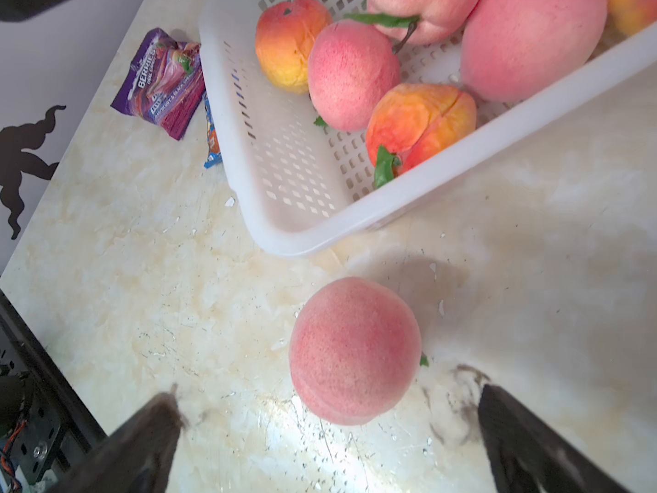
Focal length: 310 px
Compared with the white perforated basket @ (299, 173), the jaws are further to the right in the image.
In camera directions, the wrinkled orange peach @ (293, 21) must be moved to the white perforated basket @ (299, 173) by 6 millimeters right, 119 millimeters down and 8 millimeters back.
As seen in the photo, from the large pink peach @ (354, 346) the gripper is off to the left.
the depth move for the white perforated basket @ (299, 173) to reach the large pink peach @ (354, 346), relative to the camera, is closer
